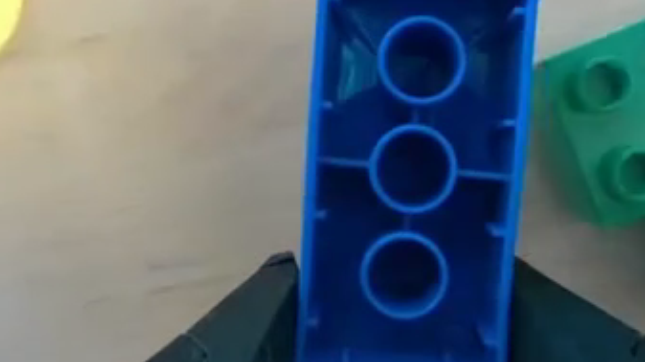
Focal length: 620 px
| the spot at pixel (353, 22) distance to camera (cm) | 9.7 |
| the blue block at pixel (416, 165) distance to camera (cm) | 9.4 |
| the spot at pixel (301, 324) distance to camera (cm) | 9.1 |
| the spot at pixel (14, 209) distance to camera (cm) | 14.3 |
| the spot at pixel (69, 186) distance to camera (cm) | 14.0 |
| the spot at pixel (353, 54) distance to camera (cm) | 9.8 |
